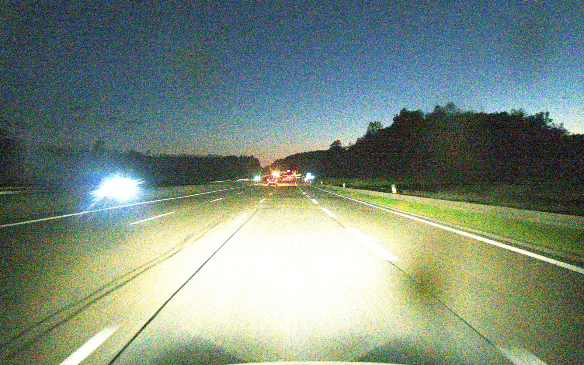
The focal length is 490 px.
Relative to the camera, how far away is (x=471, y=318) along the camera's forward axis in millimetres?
5757

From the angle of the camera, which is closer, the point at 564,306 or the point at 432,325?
the point at 432,325

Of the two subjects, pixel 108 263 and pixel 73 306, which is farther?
pixel 108 263

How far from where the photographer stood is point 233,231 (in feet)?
48.7

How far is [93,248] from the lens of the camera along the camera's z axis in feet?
36.6

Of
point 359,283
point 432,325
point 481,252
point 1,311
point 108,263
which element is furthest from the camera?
point 481,252

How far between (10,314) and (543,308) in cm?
649

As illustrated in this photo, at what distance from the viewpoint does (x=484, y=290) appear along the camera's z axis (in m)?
7.28

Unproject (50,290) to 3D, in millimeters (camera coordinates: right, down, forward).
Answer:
(-3480, 1486, 6928)

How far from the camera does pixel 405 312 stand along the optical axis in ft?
19.4

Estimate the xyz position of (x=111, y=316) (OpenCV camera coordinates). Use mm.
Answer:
(-2135, 1500, 5653)

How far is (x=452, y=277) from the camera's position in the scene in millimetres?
8072

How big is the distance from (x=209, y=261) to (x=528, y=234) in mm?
8675

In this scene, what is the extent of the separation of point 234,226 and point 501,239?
8.45 metres

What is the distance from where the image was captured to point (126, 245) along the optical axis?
38.3ft

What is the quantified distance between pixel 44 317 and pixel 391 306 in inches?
162

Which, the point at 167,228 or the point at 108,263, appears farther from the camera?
the point at 167,228

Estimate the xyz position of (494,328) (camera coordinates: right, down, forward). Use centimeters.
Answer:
(216, 155, 536)

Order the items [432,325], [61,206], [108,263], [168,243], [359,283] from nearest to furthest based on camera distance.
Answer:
[432,325]
[359,283]
[108,263]
[168,243]
[61,206]

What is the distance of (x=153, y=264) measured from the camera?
30.0ft

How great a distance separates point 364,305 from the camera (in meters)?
6.29

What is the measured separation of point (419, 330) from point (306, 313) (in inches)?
52.6

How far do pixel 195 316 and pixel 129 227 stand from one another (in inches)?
455
